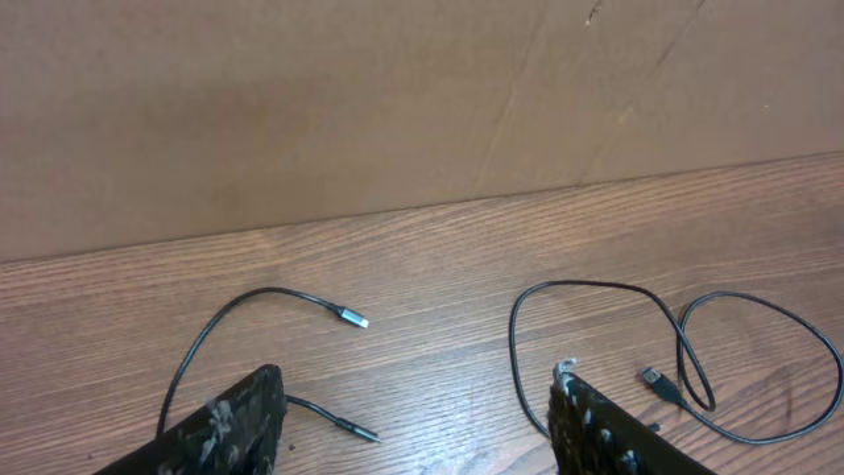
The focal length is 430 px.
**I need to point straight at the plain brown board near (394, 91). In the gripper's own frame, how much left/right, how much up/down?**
left by 2.3 centimeters, up by 2.7 centimeters

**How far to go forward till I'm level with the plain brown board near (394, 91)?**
28.7 centimeters

